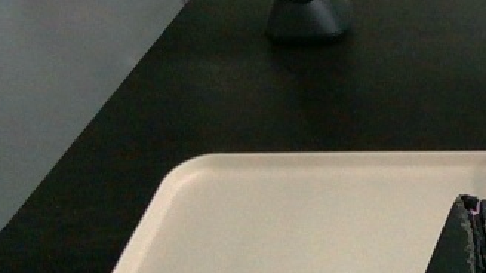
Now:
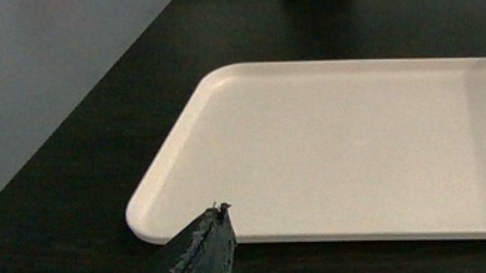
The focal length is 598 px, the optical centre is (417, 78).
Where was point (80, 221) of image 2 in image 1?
out of view
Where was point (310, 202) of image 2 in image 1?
out of view
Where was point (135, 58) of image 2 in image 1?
[97, 135]
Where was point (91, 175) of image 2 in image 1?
out of view
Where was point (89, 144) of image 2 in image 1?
[27, 267]
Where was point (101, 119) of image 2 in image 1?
[46, 227]
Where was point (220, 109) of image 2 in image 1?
[184, 216]
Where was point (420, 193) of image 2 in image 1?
out of view
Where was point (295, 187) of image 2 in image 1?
out of view
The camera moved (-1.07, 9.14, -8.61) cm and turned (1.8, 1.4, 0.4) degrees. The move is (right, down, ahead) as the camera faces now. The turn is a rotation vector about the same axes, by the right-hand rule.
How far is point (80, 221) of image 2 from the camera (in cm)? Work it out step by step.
Same point in image 1: out of view, so can't triangulate
Depth by eye ≈ 40.6 cm
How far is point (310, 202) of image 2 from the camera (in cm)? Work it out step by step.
Same point in image 1: out of view, so can't triangulate
Depth by eye ≈ 41.3 cm
